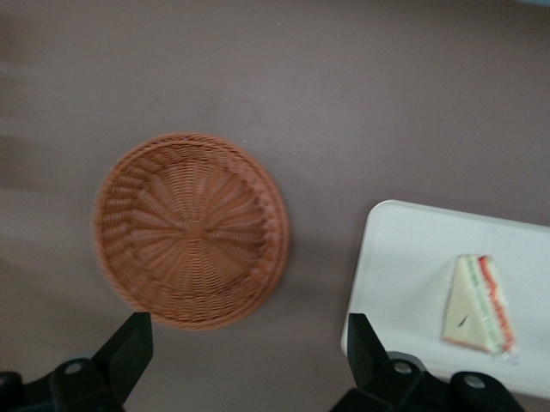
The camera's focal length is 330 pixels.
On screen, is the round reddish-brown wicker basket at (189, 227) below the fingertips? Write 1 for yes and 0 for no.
0.
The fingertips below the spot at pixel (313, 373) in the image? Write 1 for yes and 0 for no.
0.
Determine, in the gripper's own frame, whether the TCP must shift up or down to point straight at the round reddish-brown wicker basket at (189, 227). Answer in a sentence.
Move down.
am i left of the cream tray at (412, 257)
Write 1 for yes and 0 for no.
1
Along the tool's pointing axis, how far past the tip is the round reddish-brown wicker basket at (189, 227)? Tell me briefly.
About 36.7 centimeters.
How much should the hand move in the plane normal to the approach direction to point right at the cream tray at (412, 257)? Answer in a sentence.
Move 22.7 centimeters right and 8.1 centimeters down.
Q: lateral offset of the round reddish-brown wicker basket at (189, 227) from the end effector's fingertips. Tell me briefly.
12.6 centimeters left, roughly.
